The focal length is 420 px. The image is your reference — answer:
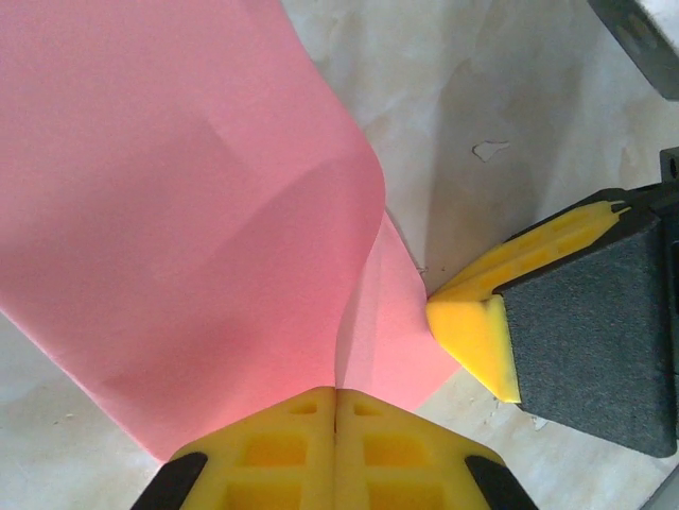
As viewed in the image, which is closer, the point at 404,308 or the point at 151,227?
the point at 151,227

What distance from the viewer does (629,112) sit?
0.174m

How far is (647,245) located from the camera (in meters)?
0.089

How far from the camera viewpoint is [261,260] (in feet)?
0.394

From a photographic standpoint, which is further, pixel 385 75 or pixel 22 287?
pixel 385 75

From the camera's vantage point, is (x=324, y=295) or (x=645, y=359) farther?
(x=324, y=295)

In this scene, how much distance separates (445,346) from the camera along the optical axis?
5.46 inches

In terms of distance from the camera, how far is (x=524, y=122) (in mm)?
152

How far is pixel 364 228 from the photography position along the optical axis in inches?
5.17

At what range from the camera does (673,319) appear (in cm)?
9.6

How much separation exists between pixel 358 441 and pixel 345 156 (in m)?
0.083

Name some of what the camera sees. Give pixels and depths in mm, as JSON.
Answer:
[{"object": "sheet", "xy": [190, 213], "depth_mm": 111}]

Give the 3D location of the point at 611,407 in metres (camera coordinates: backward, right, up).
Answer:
(-0.103, 0.070, -0.037)

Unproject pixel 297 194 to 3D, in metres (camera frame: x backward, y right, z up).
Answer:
(-0.121, -0.010, 0.018)

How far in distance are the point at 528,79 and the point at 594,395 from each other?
110mm

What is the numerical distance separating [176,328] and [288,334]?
0.106ft

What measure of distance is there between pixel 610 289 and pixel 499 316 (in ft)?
0.085

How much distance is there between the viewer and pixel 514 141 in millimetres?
151
